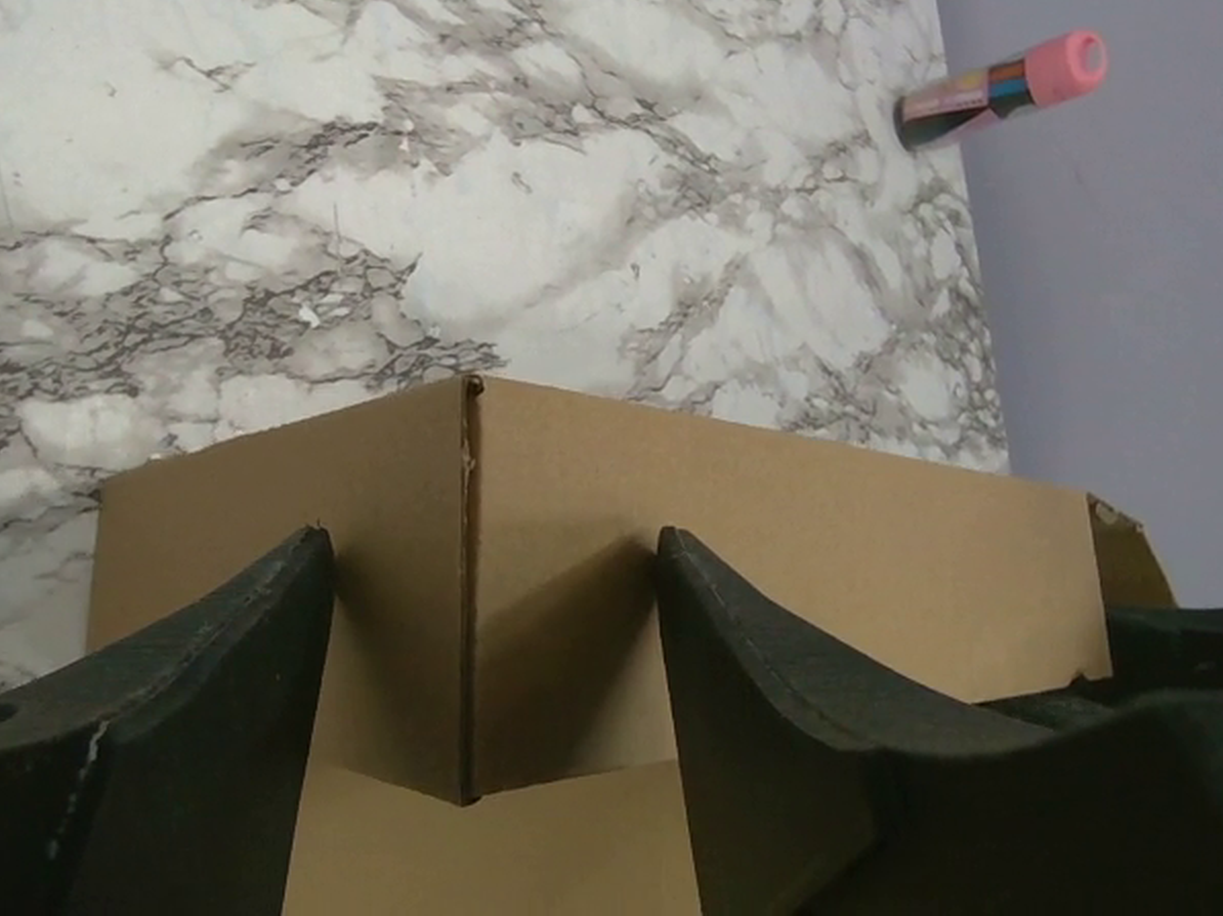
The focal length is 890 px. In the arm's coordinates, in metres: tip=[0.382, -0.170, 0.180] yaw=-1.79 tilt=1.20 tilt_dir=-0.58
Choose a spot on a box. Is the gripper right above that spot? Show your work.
Box: pixel (488, 486)
Going straight down, the gripper lands at: (493, 546)
Gap right in the image ≈ -0.015 m
Gap up in the image ≈ 0.007 m
Image right, in the arm's axes = (cos(yaw), sin(yaw)) = (cos(-1.79), sin(-1.79)) = (-0.217, -0.976)
Image up, in the arm's axes = (-sin(yaw), cos(yaw)) = (0.976, -0.217)
Move = gap right * image right + gap up * image up = -0.015 * (-0.217, -0.976) + 0.007 * (0.976, -0.217) = (0.010, 0.013) m
Target = tip + move = (0.382, -0.170) + (0.010, 0.013) = (0.392, -0.157) m
Distance to move = sqrt(0.010^2 + 0.013^2) = 0.016 m
Lined up (within 0.02 m)? 0.016 < 0.02, so yes
